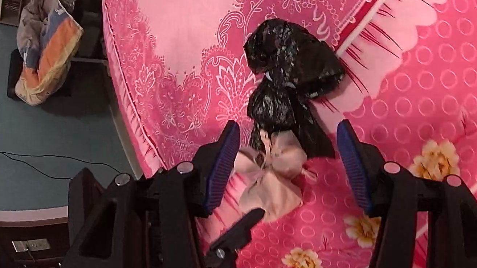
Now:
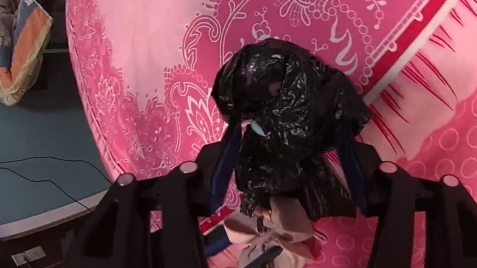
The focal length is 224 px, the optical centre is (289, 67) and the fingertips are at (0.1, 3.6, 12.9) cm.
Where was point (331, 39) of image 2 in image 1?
[313, 19]
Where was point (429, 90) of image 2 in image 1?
[380, 45]
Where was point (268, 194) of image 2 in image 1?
[270, 130]
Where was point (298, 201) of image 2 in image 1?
[293, 132]
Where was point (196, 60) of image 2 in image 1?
[227, 41]
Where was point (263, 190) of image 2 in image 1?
[268, 122]
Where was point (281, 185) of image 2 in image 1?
[280, 121]
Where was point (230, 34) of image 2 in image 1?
[251, 22]
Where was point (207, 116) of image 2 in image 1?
[232, 78]
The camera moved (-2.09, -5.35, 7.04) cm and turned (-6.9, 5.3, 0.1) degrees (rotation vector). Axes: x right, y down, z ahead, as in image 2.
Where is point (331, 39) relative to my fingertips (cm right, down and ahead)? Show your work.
Same point in image 1: (313, 19)
Lens distortion: small
With the camera's turn undone = (313, 19) rotated by (6.9, -5.3, -0.1) degrees = (293, -10)
Disparity in y = -10 - 39 = -49 px
Pixels from centre = -10 - 67 = -77 px
Depth = (focal length × move down - pixels from centre × move ahead) / disparity = (224 × (-5.35) - (-77) × 7.04) / (-49) = (-1198.4 - (-542.08)) / (-49) = -656.32 / (-49) = 13.4 cm
Right of the camera = (x - centre x) × depth / focal length = (331 - 289) × 13.4 / 224 = 2.5 cm
Down from the camera = (y - centre y) × depth / focal length = (39 - 67) × 13.4 / 224 = -1.7 cm
Offset = (right, down, depth) - fingertips = (2.5, -1.7, 13.4) - (0.1, 3.6, 12.9) = (2.4, -5.3, 0.5) cm
Would the fingertips close on that exact spot? no
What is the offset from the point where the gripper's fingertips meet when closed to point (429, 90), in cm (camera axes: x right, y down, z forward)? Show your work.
Same point in image 1: (380, 45)
Lens distortion: too large to triangulate
Estimated depth ≈ 11.0 cm
Right of the camera ≈ 8.1 cm
Down from the camera ≈ 1.3 cm
Offset = (right, down, depth) - fingertips = (8.1, 1.3, 11.0) - (0.1, 3.6, 12.9) = (8.0, -2.3, -1.9) cm
Would the fingertips close on that exact spot? no
